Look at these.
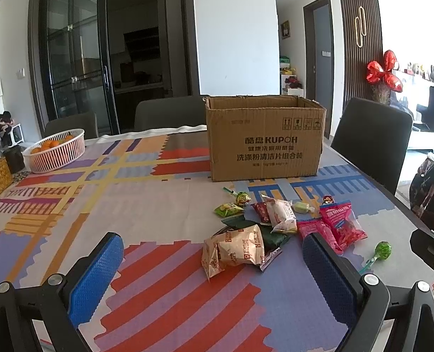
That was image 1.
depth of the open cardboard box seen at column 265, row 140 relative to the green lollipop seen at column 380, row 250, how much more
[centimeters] 17.9 cm
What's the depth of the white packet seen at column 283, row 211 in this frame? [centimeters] 28.2 cm
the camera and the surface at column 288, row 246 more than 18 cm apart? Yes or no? Yes
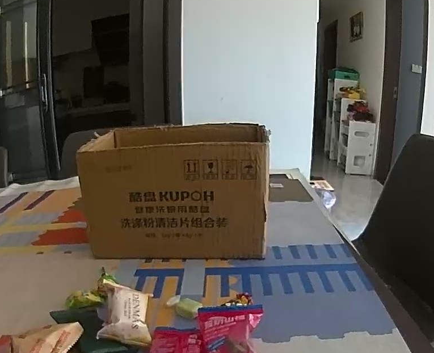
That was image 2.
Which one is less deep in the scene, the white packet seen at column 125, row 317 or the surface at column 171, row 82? The white packet seen at column 125, row 317
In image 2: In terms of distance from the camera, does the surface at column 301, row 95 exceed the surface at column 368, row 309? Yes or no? Yes
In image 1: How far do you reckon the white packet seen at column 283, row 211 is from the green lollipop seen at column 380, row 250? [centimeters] 15.7 cm
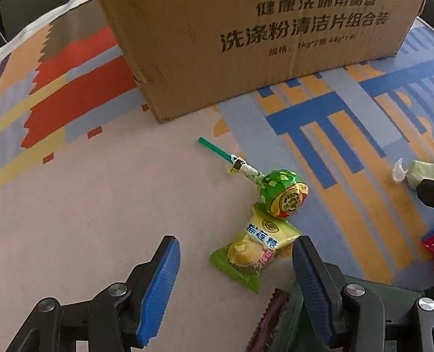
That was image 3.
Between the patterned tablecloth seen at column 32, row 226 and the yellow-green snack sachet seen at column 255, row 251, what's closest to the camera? The yellow-green snack sachet
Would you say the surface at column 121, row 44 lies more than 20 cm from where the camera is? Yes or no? No
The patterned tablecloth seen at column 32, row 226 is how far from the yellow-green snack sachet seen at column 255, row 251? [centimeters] 16.9 cm
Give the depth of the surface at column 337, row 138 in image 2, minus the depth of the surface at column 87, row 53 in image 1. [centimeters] 271.3 cm
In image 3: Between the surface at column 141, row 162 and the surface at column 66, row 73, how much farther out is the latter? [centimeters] 6.8 cm
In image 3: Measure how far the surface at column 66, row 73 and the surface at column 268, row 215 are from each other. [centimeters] 26.0 cm
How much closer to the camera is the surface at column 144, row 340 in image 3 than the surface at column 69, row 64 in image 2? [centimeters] 367.6 cm
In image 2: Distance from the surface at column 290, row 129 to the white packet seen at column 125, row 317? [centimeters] 144.3 cm
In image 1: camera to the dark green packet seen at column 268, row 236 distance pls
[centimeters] 26.6 cm
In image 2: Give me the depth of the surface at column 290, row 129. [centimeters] 161.2 cm
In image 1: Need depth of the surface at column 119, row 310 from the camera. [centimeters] 19.6 cm
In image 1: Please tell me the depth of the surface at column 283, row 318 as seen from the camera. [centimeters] 18.5 cm
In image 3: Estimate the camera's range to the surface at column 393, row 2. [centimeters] 11.9 cm
